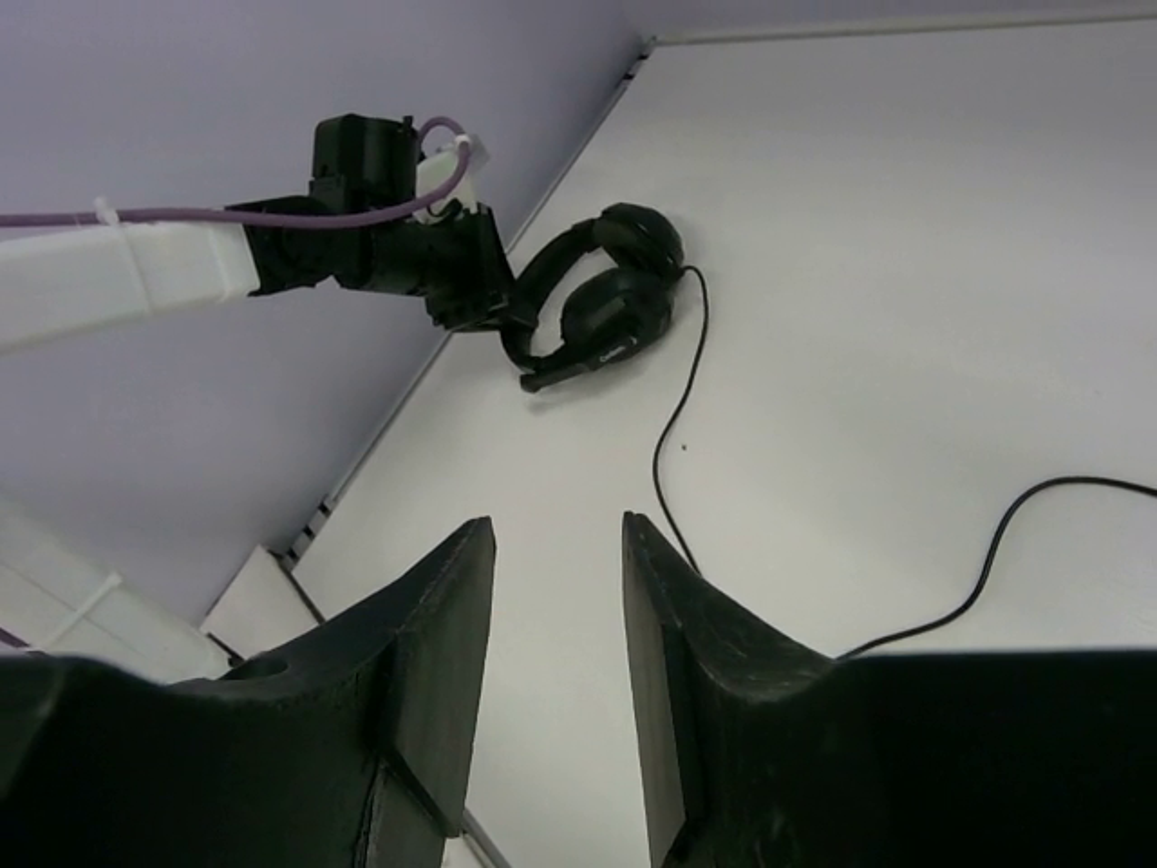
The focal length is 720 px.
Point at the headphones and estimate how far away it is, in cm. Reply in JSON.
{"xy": [617, 315], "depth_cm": 53.7}
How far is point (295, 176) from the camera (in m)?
0.663
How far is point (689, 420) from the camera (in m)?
0.530
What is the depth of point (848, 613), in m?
0.404
